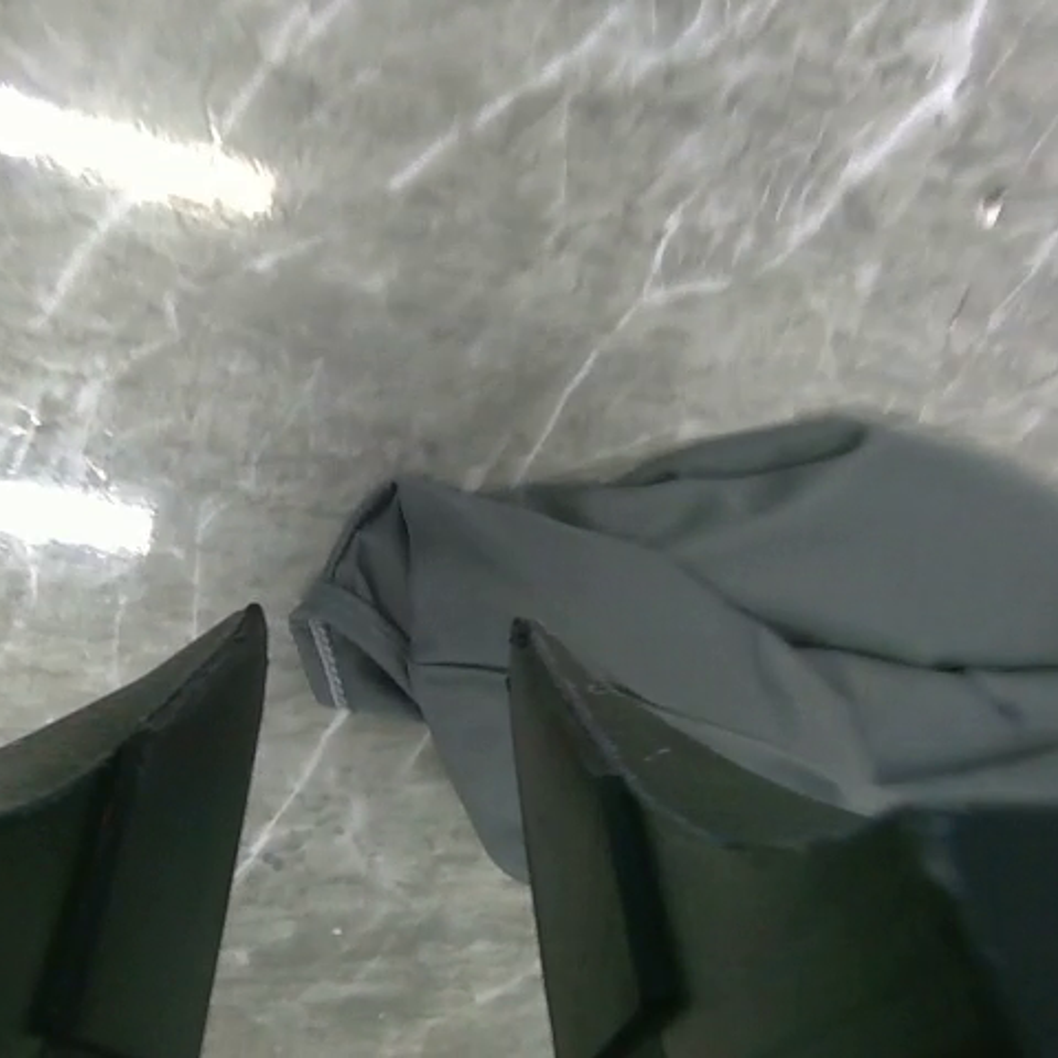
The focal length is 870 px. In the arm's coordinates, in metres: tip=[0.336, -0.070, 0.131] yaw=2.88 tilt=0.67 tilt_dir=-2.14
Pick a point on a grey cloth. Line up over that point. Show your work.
Grey cloth: pixel (860, 607)
Where the gripper would land: (315, 499)
Gap right in the image ~ 0.176 m
Gap up in the image ~ -0.038 m
Image right, in the arm's axes = (cos(yaw), sin(yaw)) = (cos(2.88), sin(2.88)) = (-0.966, 0.259)
Image up, in the arm's axes = (-sin(yaw), cos(yaw)) = (-0.259, -0.966)
Move = gap right * image right + gap up * image up = 0.176 * (-0.966, 0.259) + (-0.038) * (-0.259, -0.966) = (-0.160, 0.082) m
Goal = tip + move = (0.336, -0.070) + (-0.160, 0.082) = (0.176, 0.012) m
Distance to move = sqrt((-0.160)**2 + 0.082**2) = 0.180 m
Lined up before the move (within 0.02 m)? 0.180 >= 0.02, so no
